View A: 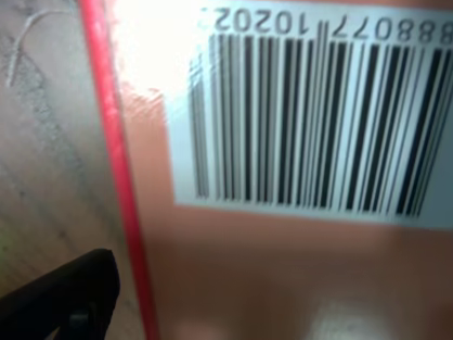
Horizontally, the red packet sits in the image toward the right.
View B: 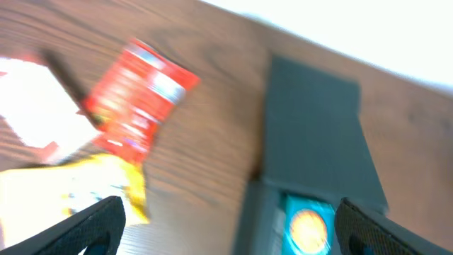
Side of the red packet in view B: left.
